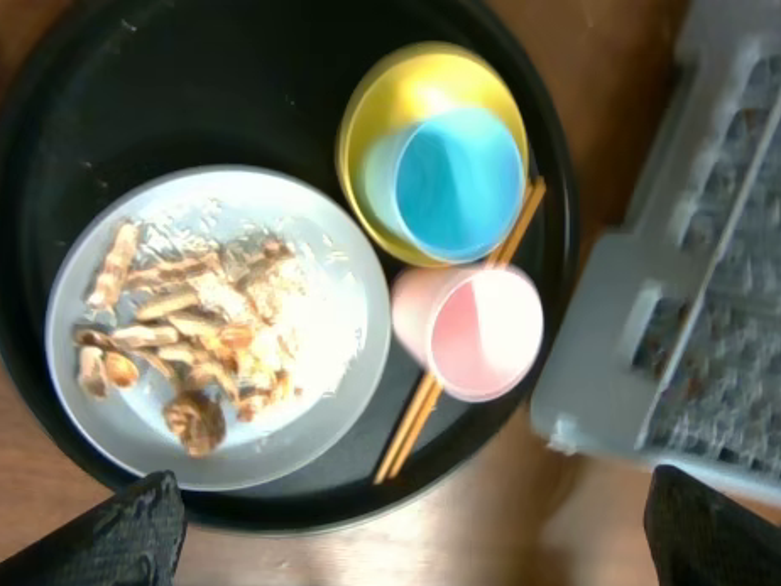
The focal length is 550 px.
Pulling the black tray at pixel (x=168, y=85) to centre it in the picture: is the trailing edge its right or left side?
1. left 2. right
1
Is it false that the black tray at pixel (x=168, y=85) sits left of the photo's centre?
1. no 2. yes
1
